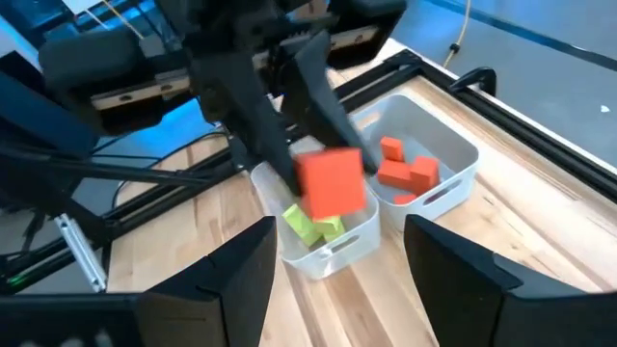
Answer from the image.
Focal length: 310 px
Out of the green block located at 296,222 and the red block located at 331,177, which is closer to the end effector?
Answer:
red block
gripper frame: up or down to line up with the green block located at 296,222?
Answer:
down
